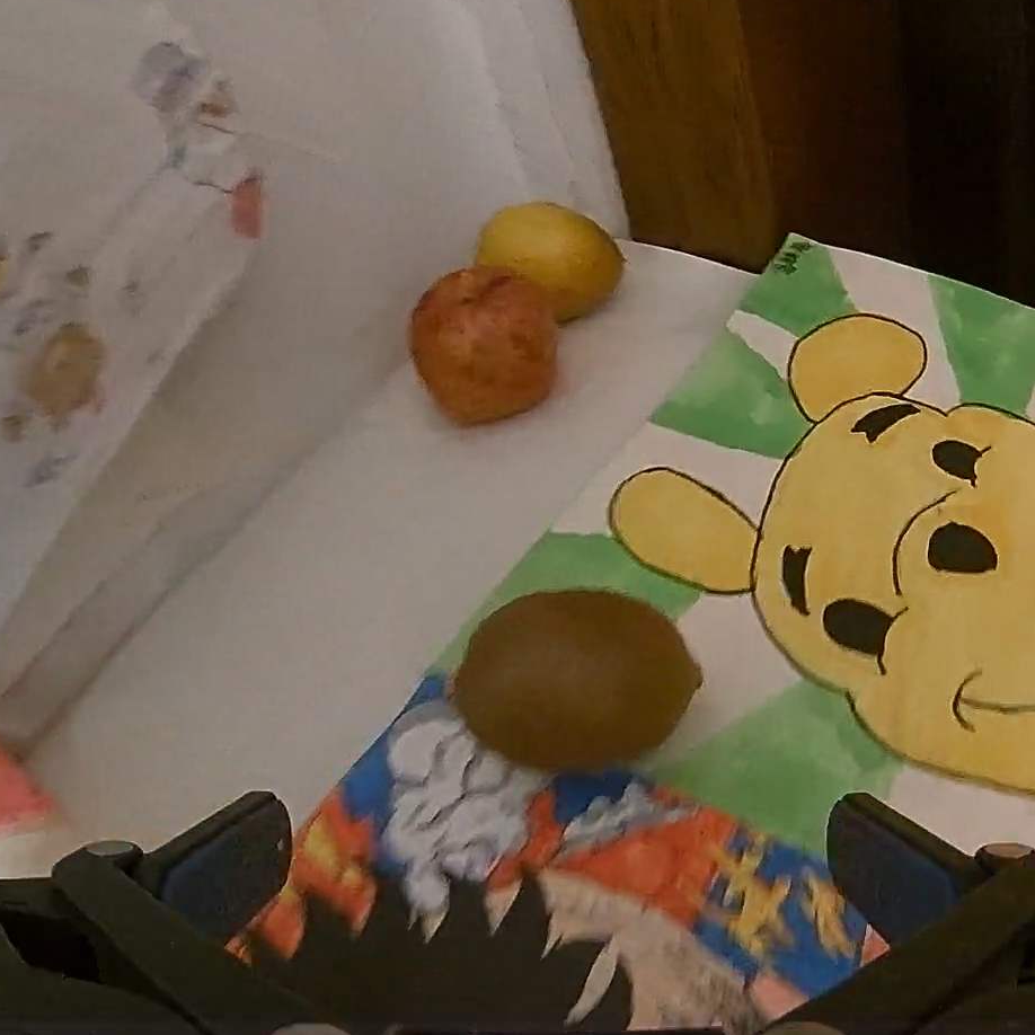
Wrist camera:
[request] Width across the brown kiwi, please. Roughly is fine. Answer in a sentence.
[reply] The width across the brown kiwi works out to 58 mm.
